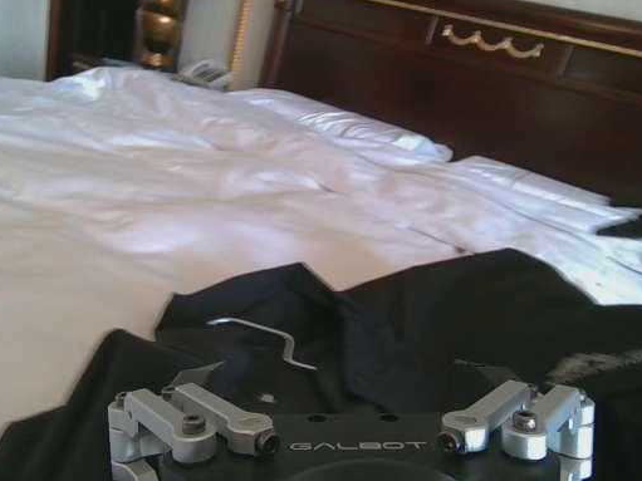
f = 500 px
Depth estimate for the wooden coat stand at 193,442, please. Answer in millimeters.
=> No wooden coat stand in view.
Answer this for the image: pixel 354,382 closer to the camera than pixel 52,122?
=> Yes.
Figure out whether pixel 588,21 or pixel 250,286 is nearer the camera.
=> pixel 250,286
